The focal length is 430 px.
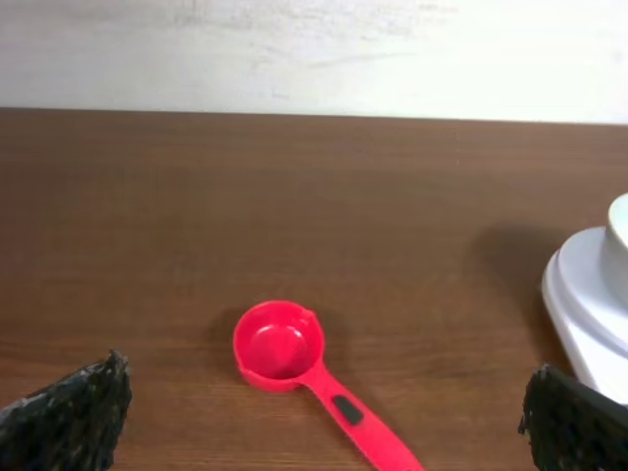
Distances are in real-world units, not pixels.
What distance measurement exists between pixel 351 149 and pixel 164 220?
0.24 m

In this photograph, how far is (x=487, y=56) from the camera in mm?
560

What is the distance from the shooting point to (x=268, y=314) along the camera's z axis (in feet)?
0.99

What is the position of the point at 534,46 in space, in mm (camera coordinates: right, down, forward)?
(295, -253, 550)

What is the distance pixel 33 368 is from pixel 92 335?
0.130 feet

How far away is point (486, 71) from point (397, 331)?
0.43 metres

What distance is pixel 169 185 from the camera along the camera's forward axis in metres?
0.47

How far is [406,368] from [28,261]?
329 mm

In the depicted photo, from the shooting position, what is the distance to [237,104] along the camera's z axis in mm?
607

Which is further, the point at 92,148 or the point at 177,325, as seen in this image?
the point at 92,148

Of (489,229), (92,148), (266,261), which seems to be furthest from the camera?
(92,148)

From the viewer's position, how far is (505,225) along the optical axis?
0.42 meters

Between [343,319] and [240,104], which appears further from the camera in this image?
[240,104]

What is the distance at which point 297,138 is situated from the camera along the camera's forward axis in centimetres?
55.9

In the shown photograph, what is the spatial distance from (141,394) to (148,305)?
0.254ft

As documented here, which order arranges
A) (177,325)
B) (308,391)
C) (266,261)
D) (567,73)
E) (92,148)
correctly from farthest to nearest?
(567,73) → (92,148) → (266,261) → (177,325) → (308,391)

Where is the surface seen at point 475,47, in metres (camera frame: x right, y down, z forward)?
(0.215, -0.250, 0.553)

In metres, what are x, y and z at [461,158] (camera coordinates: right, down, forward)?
(0.185, -0.096, 0.523)

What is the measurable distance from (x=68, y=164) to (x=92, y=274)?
0.663 feet

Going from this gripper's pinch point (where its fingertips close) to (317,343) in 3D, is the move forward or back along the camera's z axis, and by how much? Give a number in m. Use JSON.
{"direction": "forward", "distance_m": 0.188}

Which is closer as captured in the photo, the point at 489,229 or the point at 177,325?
the point at 177,325

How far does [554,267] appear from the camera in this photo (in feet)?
1.09

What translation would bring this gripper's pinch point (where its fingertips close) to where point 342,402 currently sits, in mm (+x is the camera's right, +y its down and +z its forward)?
(14, 66, 159)

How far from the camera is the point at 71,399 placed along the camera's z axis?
0.08 m

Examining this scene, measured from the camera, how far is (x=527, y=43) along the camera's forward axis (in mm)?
548

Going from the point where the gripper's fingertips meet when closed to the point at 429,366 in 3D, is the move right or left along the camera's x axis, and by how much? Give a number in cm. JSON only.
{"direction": "right", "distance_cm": 7.8}

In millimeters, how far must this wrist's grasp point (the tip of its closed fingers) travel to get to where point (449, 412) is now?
210
